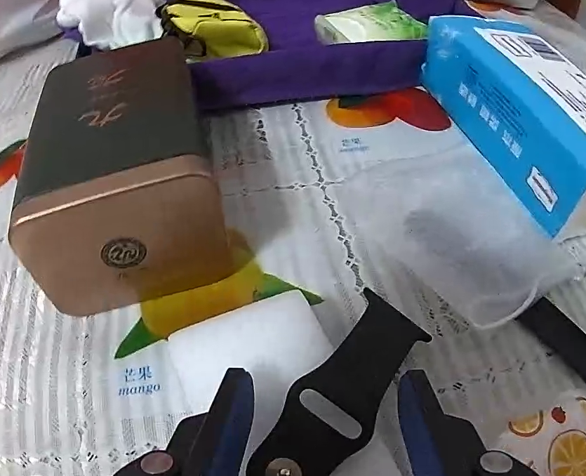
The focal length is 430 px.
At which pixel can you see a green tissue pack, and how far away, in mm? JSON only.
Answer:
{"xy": [368, 27], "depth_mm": 286}

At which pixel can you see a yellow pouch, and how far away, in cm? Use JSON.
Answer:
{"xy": [214, 23], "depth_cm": 25.2}

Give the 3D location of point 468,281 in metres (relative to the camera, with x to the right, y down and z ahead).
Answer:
(0.080, 0.019, 0.184)

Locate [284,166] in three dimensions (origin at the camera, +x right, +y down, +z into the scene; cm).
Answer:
(-0.5, -3.9, 23.4)

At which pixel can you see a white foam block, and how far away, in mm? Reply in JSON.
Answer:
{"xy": [263, 346], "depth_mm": 127}

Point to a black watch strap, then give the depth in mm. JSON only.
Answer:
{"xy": [333, 409], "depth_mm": 116}

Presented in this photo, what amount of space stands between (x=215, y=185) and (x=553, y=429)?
0.162 m

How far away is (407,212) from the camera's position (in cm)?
21.2

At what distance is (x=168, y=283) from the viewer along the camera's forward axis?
17.5 cm

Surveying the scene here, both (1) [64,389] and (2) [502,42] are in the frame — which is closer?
(1) [64,389]

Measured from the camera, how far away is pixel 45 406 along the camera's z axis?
14.4cm

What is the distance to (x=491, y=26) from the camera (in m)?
0.245

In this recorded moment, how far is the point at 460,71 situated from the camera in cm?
23.8

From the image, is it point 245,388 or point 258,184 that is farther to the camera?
point 258,184

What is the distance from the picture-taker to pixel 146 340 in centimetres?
16.6

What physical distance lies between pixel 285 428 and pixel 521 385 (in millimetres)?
105

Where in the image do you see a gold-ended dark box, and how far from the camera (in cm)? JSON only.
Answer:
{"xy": [116, 177], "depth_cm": 13.8}

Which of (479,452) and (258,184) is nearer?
(479,452)

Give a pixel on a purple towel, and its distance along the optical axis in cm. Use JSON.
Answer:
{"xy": [305, 65], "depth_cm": 25.0}

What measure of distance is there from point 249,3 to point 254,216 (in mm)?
284

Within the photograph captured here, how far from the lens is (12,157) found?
0.796 ft

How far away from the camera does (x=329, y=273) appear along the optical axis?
0.188 metres

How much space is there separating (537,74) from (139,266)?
230 mm
